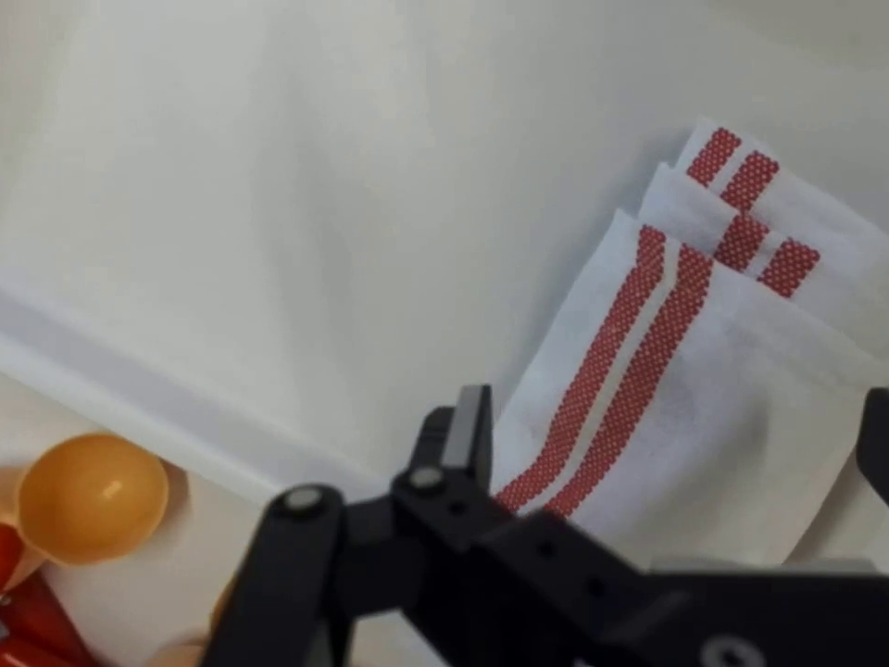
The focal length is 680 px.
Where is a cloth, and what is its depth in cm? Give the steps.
Pixel: (678, 422)
Edge pixels: (546, 338), (826, 493)
Size in the image = sqrt((826 - 546)**2 + (493 - 338)**2) = 320 px
True size ~ 9.8 cm
Distance from the camera = focal length * true size / size in the image = 680 * 9.8 / 320 = 20.8 cm
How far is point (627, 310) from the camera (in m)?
0.207
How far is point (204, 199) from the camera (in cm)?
24.0
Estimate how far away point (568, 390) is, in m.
0.219
